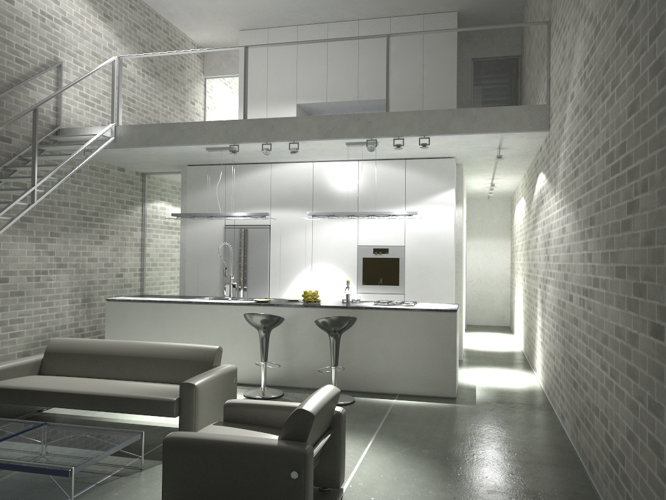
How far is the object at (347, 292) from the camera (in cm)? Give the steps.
Opposite edges: (347, 279), (347, 304)
Physical size ≈ 31.8 cm
Size in pixels = 304 - 279 = 25 px
Focal length ≈ 580 px
Distance = focal length * physical size / size in pixels = 580 * 31.8 / 25 = 737.8 cm
